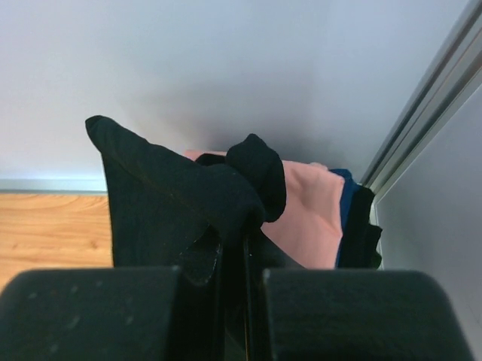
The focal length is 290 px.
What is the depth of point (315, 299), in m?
0.032
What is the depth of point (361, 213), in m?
0.359
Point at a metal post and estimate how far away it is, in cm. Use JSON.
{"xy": [429, 105], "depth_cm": 27.4}
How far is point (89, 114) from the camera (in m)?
0.358
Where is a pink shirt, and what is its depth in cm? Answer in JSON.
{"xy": [309, 214], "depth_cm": 32.2}
